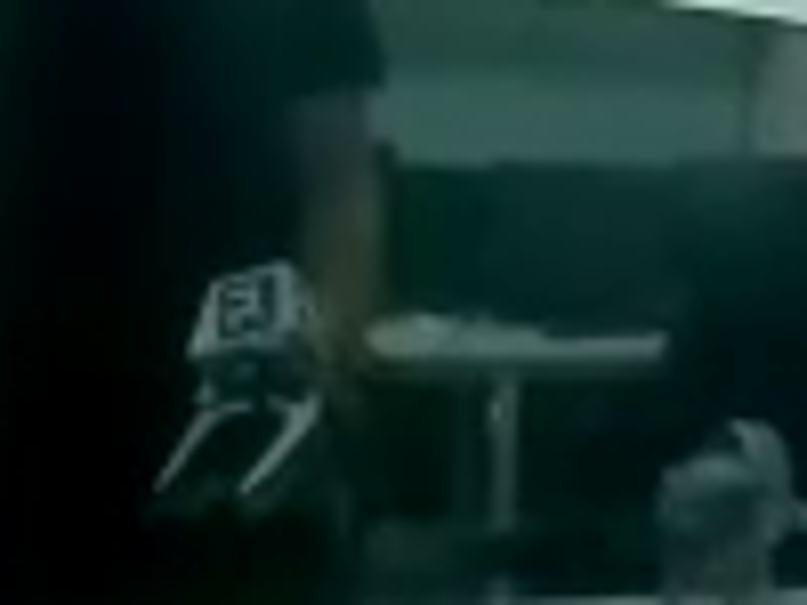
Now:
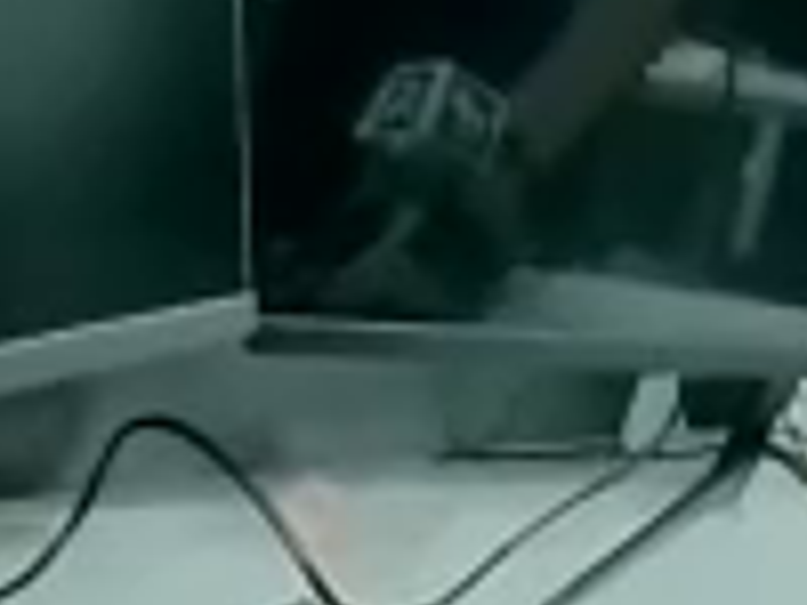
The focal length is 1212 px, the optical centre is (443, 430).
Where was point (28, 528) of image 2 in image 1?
out of view
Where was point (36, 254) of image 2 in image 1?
out of view
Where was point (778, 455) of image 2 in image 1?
out of view
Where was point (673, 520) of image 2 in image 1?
out of view
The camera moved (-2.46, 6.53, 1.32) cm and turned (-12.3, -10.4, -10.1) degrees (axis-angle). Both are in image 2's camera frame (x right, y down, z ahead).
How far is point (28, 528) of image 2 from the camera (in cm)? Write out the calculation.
In image 1: out of view, so can't triangulate
Depth ≈ 55.1 cm
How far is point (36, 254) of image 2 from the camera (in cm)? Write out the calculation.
In image 1: out of view, so can't triangulate
Depth ≈ 39.8 cm
